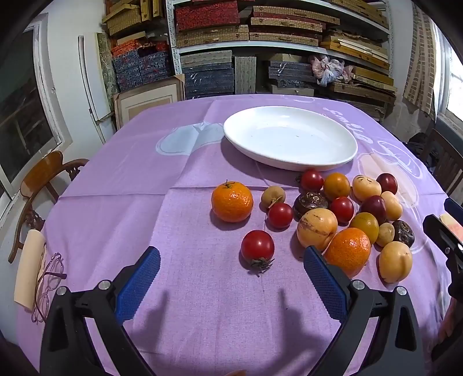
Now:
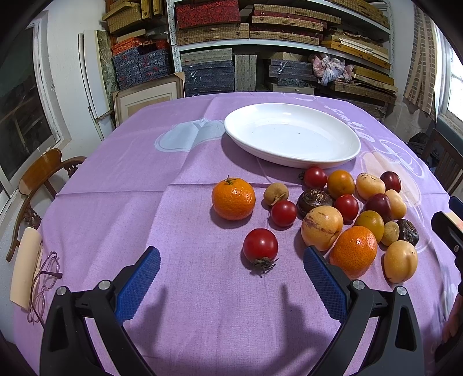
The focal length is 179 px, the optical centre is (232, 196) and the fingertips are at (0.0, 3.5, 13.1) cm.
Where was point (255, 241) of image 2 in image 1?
[253, 242]
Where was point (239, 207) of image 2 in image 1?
[237, 210]
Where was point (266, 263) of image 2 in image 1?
[263, 263]
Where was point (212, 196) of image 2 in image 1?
[212, 199]
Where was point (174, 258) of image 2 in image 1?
[176, 258]
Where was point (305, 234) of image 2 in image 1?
[300, 236]
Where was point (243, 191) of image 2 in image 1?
[241, 194]
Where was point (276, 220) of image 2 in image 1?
[273, 222]
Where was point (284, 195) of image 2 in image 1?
[281, 198]
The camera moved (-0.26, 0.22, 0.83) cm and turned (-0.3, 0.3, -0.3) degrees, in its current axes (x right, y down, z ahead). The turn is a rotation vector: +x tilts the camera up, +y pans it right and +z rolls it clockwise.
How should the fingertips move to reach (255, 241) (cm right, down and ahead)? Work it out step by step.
Same point in image 1: (253, 242)
Lens distortion: small
Corrected for the turn = (253, 242) rotated by (0.3, -0.3, 0.3) degrees = (252, 241)
Parallax in x = 252 - 255 = -3 px, too small to triangulate
Depth ~ 14.5 cm
Right of the camera = (x - centre x) * depth / focal length = (255 - 232) * 14.5 / 179 = 1.9 cm
Down from the camera = (y - centre y) * depth / focal length = (241 - 196) * 14.5 / 179 = 3.6 cm
Offset = (right, down, depth) - fingertips = (1.9, 3.6, 14.5) - (0.0, 3.5, 13.1) = (1.9, 0.1, 1.4) cm
Between the fingers? maybe
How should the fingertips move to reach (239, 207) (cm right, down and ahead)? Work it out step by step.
Same point in image 1: (237, 210)
Lens distortion: small
Corrected for the turn = (237, 210) rotated by (0.3, -0.3, 0.3) degrees = (236, 209)
Parallax in x = 236 - 239 = -3 px, too small to triangulate
Depth ~ 17.4 cm
Right of the camera = (x - centre x) * depth / focal length = (239 - 232) * 17.4 / 179 = 0.7 cm
Down from the camera = (y - centre y) * depth / focal length = (207 - 196) * 17.4 / 179 = 1.1 cm
Offset = (right, down, depth) - fingertips = (0.7, 1.1, 17.4) - (0.0, 3.5, 13.1) = (0.7, -2.4, 4.3) cm
Between the fingers? no
